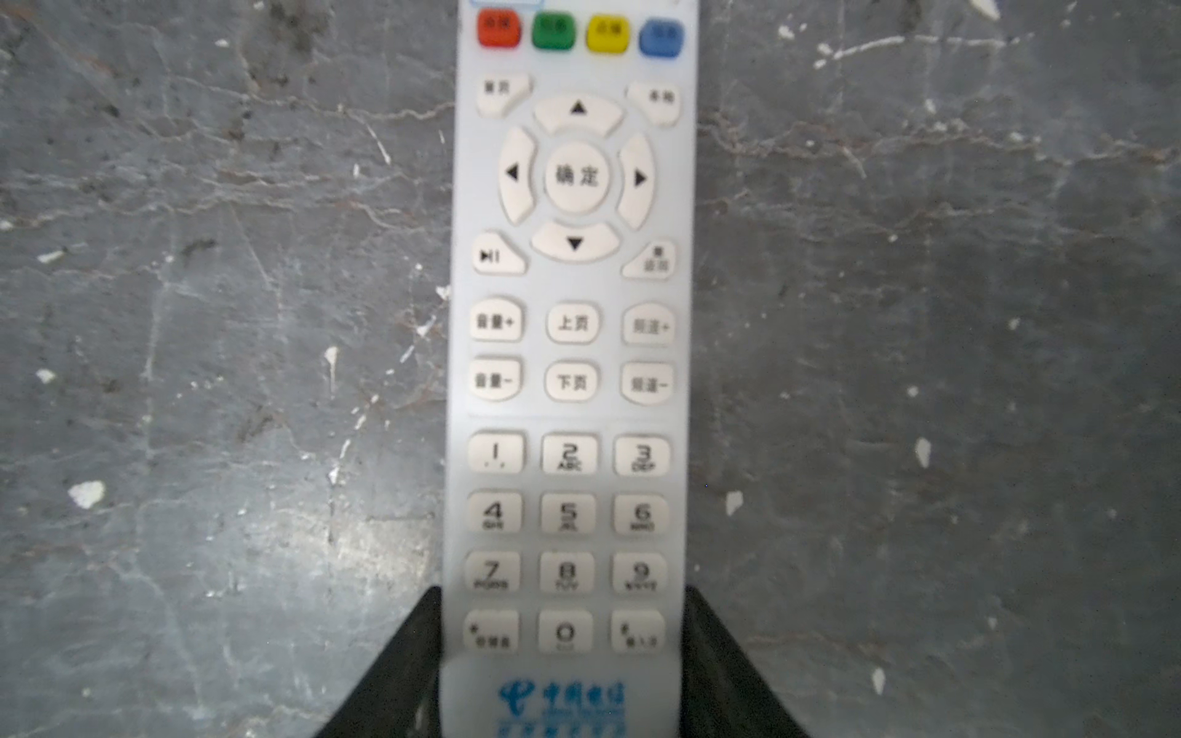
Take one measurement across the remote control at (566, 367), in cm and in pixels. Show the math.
Physical span ≈ 4.3 cm
Edges: (448, 365), (689, 371)
Span in pixels = √((689 - 448)² + (371 - 365)²) = 241 px
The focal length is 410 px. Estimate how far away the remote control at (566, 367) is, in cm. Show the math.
Depth = focal length · physical span / span in pixels = 410 · 4.3 / 241 = 7.3 cm
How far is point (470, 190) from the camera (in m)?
0.074
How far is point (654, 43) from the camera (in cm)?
7.5
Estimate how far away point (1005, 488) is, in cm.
10.8
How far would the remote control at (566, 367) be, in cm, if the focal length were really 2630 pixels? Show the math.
Depth = focal length · physical span / span in pixels = 2630 · 4.3 / 241 = 46.9 cm
